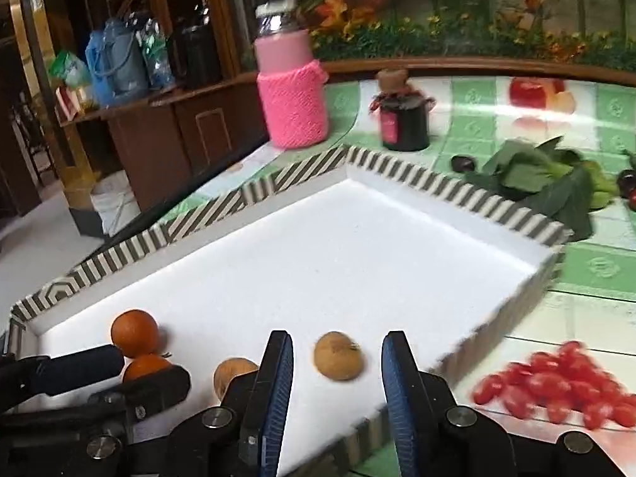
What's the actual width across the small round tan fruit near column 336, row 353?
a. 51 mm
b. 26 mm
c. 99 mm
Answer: b.
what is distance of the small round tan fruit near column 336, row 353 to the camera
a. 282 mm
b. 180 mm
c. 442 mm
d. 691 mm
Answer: b.
